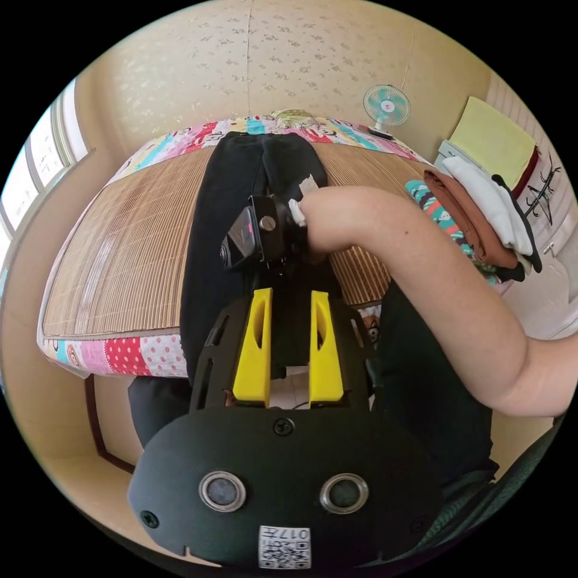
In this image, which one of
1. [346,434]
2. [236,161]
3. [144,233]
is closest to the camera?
[346,434]

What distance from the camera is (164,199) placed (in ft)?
1.279

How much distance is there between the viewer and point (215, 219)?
32.9 centimetres

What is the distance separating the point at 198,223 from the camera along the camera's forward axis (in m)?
0.322

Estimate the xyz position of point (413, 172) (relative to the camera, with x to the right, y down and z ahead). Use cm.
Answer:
(63.1, -63.0, 59.9)

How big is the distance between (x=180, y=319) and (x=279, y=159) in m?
0.573

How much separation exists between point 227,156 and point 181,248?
1.446 ft

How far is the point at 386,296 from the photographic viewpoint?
0.944ft

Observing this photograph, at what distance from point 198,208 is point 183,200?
0.351 ft

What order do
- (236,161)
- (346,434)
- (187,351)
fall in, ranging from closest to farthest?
(346,434), (187,351), (236,161)

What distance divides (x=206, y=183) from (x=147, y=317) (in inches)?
15.30

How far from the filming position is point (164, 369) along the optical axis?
0.229 m

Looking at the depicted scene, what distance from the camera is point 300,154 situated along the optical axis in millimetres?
516

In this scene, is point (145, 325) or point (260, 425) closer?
point (260, 425)

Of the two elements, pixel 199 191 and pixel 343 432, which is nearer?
pixel 343 432

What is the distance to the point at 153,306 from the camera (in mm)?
249

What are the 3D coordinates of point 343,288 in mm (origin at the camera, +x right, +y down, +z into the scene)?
(94, -13, 300)

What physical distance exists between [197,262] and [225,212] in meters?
0.141

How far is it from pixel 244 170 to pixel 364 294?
1.629 ft

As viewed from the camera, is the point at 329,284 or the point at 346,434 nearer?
the point at 346,434

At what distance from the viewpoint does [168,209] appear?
0.364m

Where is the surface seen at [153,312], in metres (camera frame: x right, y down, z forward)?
(-0.247, 0.031, 0.244)

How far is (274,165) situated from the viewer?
0.450m
